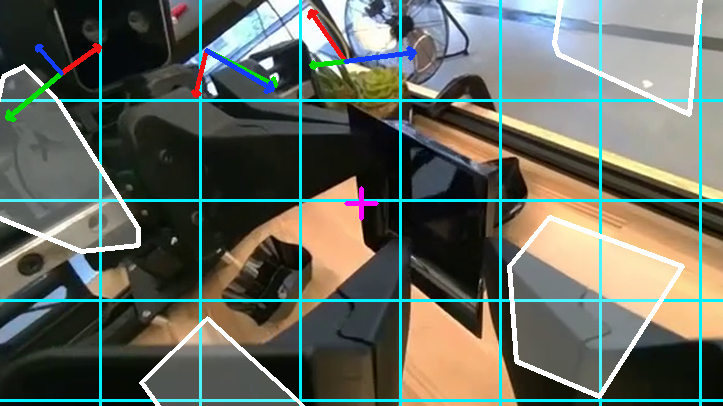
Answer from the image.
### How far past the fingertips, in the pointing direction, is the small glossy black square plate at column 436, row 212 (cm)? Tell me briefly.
Approximately 1.5 centimetres.

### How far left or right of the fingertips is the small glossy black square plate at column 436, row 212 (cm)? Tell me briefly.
Around 0.4 centimetres left.

